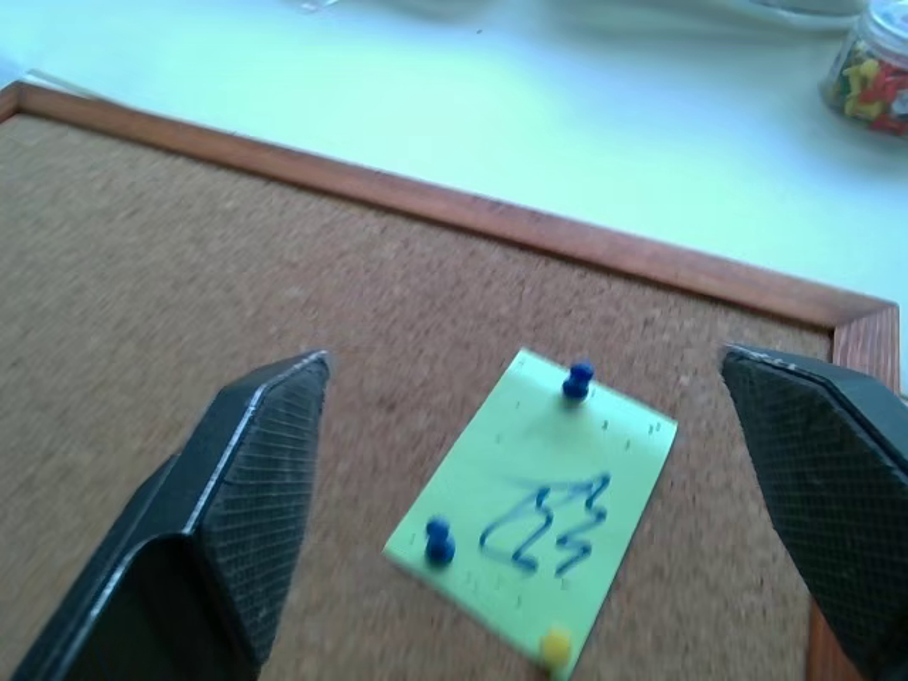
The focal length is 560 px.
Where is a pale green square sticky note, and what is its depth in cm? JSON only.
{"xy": [541, 488], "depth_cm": 15.3}
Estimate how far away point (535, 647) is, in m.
0.130
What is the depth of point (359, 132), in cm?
24.3
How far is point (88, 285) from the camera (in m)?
0.202
